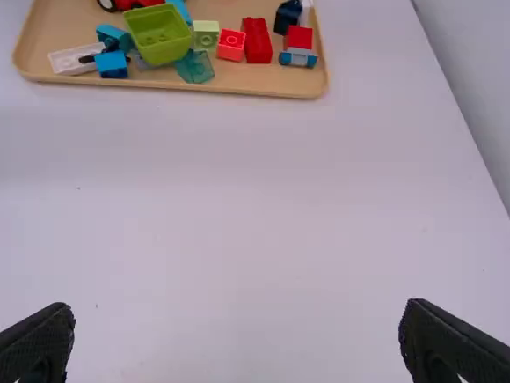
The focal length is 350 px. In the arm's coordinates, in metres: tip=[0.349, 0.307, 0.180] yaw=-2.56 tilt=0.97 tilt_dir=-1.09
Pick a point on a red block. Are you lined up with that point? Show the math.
Red block: at (258, 51)
Where the gripper would land, going straight down: (204, 364)
Gap right in the picture ≈ 0.052 m
Gap up in the picture ≈ 0.351 m
Picture right, in the arm's axes = (cos(yaw), sin(yaw)) = (cos(-2.56), sin(-2.56)) = (-0.836, -0.549)
Picture up, in the arm's axes = (-sin(yaw), cos(yaw)) = (0.549, -0.836)
Move = gap right × picture right + gap up × picture up = 0.052 × (-0.836, -0.549) + 0.351 × (0.549, -0.836) = (0.149, -0.322) m
Goal = tip + move = (0.349, 0.307) + (0.149, -0.322) = (0.498, -0.015) m
Length of the move = √(0.149² + (-0.322)²) = 0.355 m
Lined up (within 0.02 m)? 0.355 ≥ 0.02, so no
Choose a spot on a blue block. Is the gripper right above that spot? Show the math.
Blue block: at (110, 62)
Where the gripper would land, going straight down: (204, 364)
Gap right in the picture ≈ -0.116 m
Gap up in the picture ≈ 0.294 m
Picture right, in the arm's axes = (cos(yaw), sin(yaw)) = (cos(-2.56), sin(-2.56)) = (-0.836, -0.549)
Picture up, in the arm's axes = (-sin(yaw), cos(yaw)) = (0.549, -0.836)
Move = gap right × picture right + gap up × picture up = -0.116 × (-0.836, -0.549) + 0.294 × (0.549, -0.836) = (0.258, -0.182) m
Goal = tip + move = (0.349, 0.307) + (0.258, -0.182) = (0.607, 0.125) m
Length of the move = √(0.258² + (-0.182)²) = 0.316 m
Lined up (within 0.02 m)? 0.316 ≥ 0.02, so no
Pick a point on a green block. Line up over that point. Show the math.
Green block: at (206, 31)
Where the gripper would land, going straight down: (204, 364)
Gap right in the picture ≈ -0.015 m
Gap up in the picture ≈ 0.360 m
Picture right, in the arm's axes = (cos(yaw), sin(yaw)) = (cos(-2.56), sin(-2.56)) = (-0.836, -0.549)
Picture up, in the arm's axes = (-sin(yaw), cos(yaw)) = (0.549, -0.836)
Move = gap right × picture right + gap up × picture up = -0.015 × (-0.836, -0.549) + 0.360 × (0.549, -0.836) = (0.210, -0.293) m
Goal = tip + move = (0.349, 0.307) + (0.210, -0.293) = (0.559, 0.014) m
Length of the move = √(0.210² + (-0.293)²) = 0.360 m
Lined up before moving (within 0.02 m)? 0.360 ≥ 0.02, so no
